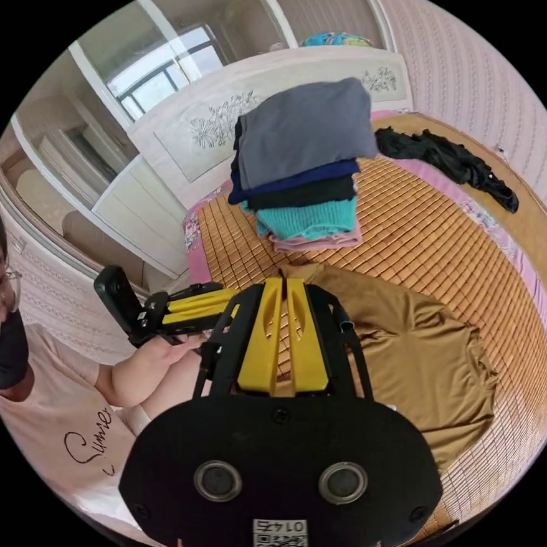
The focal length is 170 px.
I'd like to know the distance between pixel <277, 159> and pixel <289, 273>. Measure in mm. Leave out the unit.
261
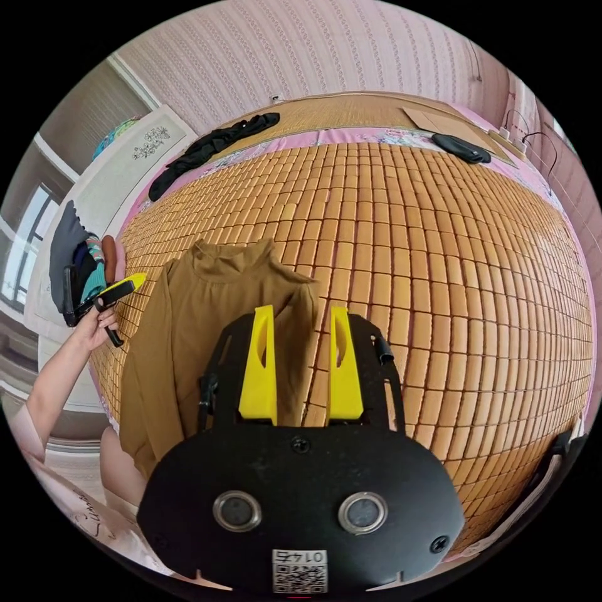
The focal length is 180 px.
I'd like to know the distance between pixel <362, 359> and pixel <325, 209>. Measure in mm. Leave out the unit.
252
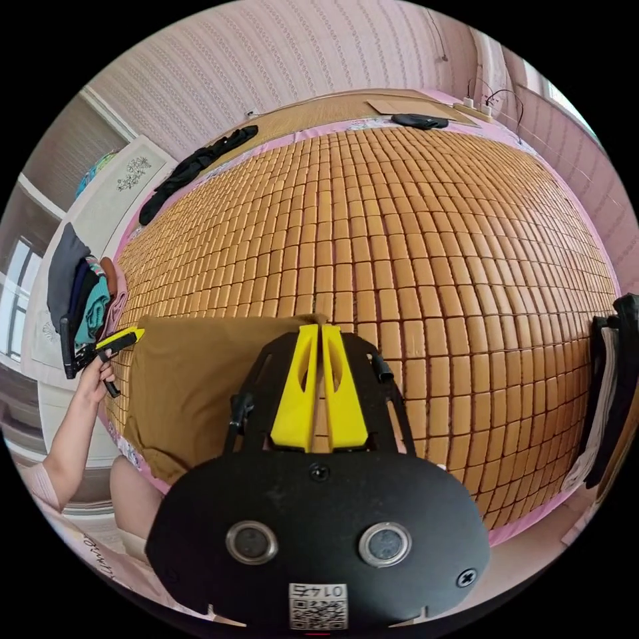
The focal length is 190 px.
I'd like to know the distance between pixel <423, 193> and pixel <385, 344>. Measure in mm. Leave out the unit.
259
